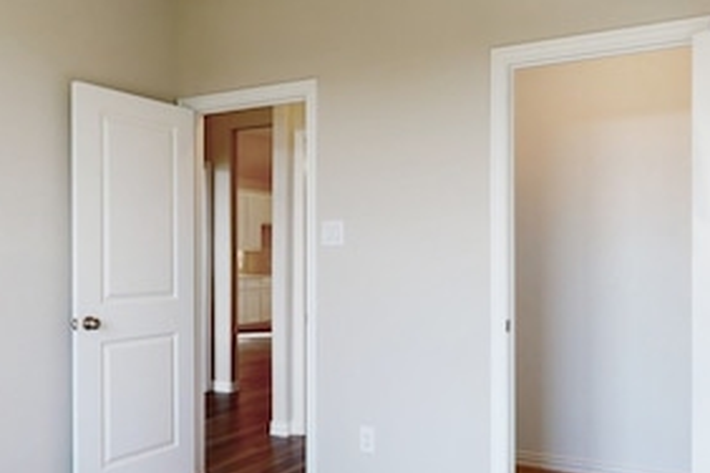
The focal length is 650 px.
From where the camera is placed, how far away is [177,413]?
3.59 metres

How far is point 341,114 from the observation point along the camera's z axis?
10.4 feet

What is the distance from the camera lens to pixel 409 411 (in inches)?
115

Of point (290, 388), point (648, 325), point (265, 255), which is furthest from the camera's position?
point (265, 255)

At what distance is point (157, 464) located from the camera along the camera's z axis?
11.4 ft

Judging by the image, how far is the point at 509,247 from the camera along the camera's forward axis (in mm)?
2695

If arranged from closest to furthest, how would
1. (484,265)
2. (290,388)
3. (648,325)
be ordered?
(484,265) → (648,325) → (290,388)

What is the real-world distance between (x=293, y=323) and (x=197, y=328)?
0.84 meters

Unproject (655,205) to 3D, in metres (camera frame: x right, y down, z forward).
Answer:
(1.61, -0.16, 3.25)

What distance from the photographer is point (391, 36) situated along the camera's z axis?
120 inches

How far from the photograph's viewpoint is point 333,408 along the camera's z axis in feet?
10.3

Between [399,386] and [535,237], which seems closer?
[399,386]

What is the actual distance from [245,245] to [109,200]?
6714 mm

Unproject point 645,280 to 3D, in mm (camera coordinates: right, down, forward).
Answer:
(1573, 241, 3275)

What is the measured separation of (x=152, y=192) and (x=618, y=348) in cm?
257

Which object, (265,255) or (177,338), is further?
(265,255)

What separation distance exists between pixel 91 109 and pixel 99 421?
1452 mm

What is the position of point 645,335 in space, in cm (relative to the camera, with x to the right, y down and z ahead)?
(157, 54, 326)

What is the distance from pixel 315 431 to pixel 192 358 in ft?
2.94

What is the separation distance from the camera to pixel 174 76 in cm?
383

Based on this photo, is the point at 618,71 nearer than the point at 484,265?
No

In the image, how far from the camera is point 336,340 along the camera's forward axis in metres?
3.14

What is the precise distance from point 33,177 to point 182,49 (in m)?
1.12
